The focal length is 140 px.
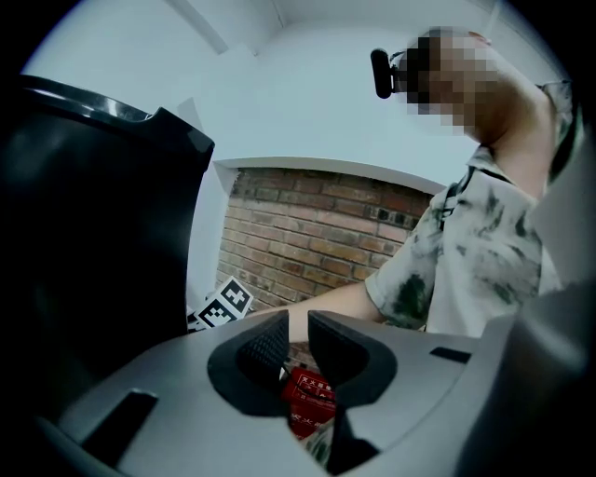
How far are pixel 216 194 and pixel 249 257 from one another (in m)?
0.35

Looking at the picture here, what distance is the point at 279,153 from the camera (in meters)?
0.44

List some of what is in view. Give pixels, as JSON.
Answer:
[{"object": "red box", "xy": [312, 396]}, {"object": "fridge", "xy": [85, 215]}]

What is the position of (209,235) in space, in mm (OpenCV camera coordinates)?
(-440, -16, 635)

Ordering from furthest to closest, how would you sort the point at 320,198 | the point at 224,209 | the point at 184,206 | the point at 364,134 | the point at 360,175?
the point at 224,209
the point at 320,198
the point at 360,175
the point at 364,134
the point at 184,206

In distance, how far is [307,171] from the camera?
0.57 metres

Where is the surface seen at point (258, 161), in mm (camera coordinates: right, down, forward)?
(-159, -307, 510)

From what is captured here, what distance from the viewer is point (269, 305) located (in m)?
0.61

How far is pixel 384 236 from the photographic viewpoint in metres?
0.48

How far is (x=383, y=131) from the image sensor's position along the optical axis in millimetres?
346

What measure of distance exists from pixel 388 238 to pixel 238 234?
2.163ft

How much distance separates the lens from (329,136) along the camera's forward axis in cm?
39.5

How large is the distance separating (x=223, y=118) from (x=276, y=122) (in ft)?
1.06

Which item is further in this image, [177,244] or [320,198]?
[320,198]

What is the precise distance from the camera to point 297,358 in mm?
556

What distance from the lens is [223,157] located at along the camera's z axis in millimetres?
523

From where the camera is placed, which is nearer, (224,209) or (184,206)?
(184,206)

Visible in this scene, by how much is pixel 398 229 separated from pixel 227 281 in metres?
0.56
